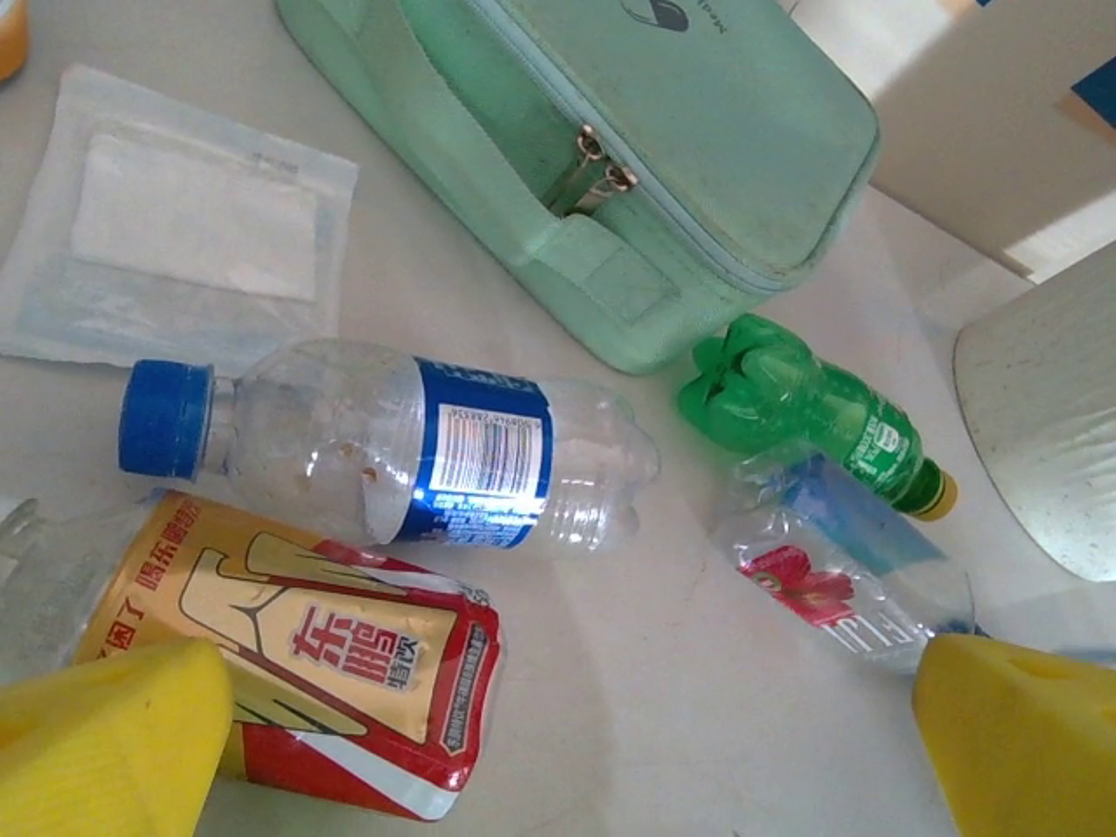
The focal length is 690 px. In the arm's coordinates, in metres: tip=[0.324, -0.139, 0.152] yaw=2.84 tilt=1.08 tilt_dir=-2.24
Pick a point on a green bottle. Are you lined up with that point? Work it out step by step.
Green bottle: at (820, 410)
Spot straight below the gripper: (372, 724)
Gap right in the picture ~ 0.185 m
Gap up in the picture ~ 0.136 m
Picture right, in the arm's axes = (cos(yaw), sin(yaw)) = (cos(2.84), sin(2.84)) = (-0.955, 0.297)
Picture up, in the arm's axes = (-sin(yaw), cos(yaw)) = (-0.297, -0.955)
Move = gap right * picture right + gap up * picture up = 0.185 * (-0.955, 0.297) + 0.136 * (-0.297, -0.955) = (-0.217, -0.075) m
Target = tip + move = (0.324, -0.139) + (-0.217, -0.075) = (0.107, -0.214) m
Distance to move = sqrt((-0.217)**2 + (-0.075)**2) = 0.230 m
Lined up (within 0.02 m)? 0.230 >= 0.02, so no
